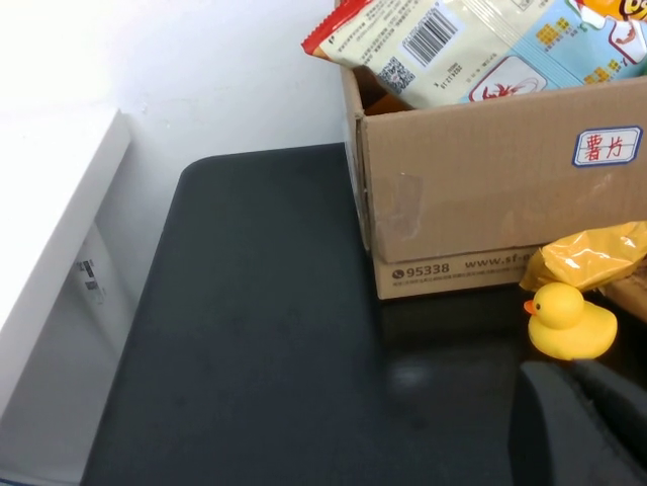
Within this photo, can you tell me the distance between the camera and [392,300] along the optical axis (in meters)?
0.444

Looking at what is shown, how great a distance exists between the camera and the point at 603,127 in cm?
36.2

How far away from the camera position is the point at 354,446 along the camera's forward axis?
1.152 ft

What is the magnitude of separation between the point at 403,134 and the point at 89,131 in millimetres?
399

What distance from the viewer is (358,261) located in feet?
1.581

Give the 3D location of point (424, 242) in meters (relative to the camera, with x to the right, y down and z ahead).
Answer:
(0.070, -0.006, 0.412)

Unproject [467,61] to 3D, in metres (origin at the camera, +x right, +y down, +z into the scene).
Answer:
(0.087, -0.112, 0.363)

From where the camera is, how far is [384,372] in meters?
0.391

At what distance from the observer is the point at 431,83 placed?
0.374 metres

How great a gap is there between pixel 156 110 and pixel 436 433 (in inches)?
17.84

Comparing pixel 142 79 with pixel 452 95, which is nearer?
pixel 452 95

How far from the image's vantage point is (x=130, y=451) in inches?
14.51

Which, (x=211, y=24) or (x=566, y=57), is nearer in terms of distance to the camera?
(x=566, y=57)

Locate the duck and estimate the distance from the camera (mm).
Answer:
(572, 322), 381 mm

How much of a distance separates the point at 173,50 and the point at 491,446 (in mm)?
466

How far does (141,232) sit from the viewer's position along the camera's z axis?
0.746m

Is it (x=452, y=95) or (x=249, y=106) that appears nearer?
(x=452, y=95)

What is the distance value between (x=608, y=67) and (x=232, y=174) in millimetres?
369
